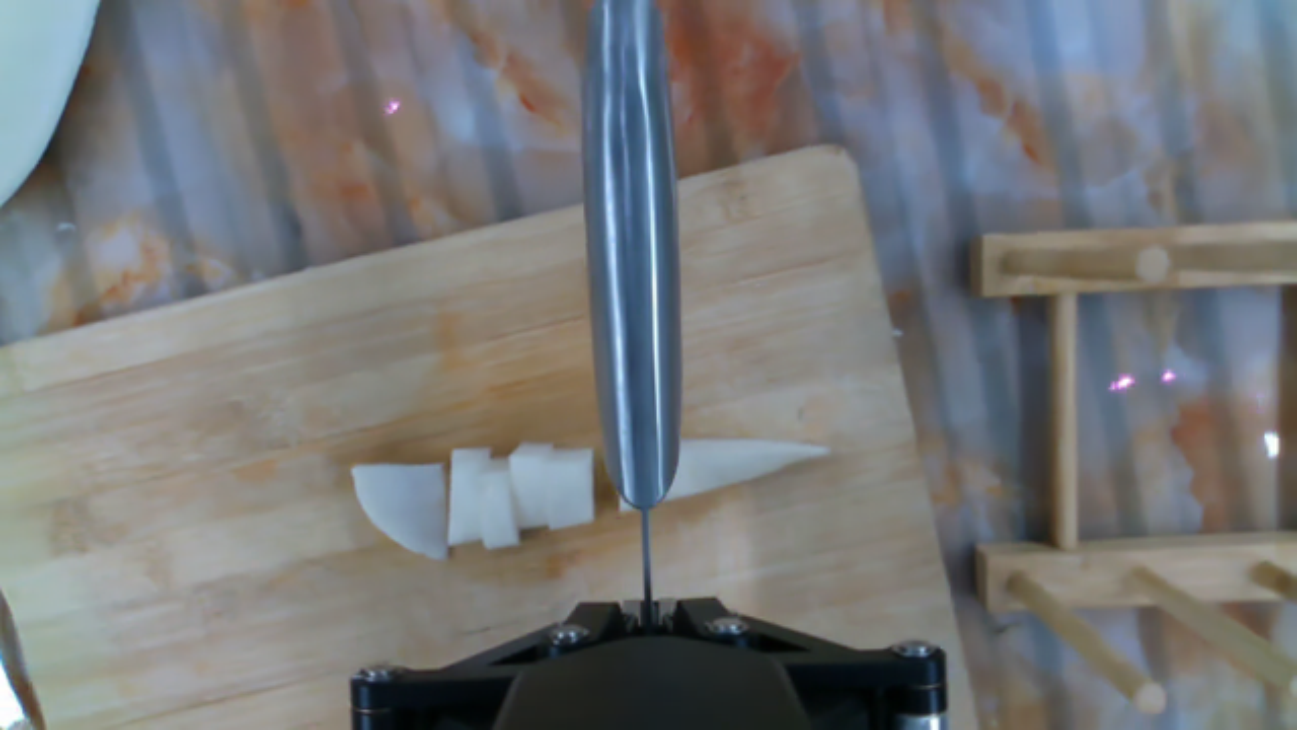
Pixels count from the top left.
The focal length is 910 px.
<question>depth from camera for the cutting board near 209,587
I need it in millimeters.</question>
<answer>334 millimeters.</answer>
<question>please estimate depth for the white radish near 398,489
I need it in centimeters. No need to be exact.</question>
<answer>32 centimeters.</answer>
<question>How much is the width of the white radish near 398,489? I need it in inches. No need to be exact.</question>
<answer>1 inch.</answer>
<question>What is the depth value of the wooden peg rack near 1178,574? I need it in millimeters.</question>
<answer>333 millimeters.</answer>
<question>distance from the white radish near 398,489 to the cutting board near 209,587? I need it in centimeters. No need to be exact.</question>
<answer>8 centimeters.</answer>
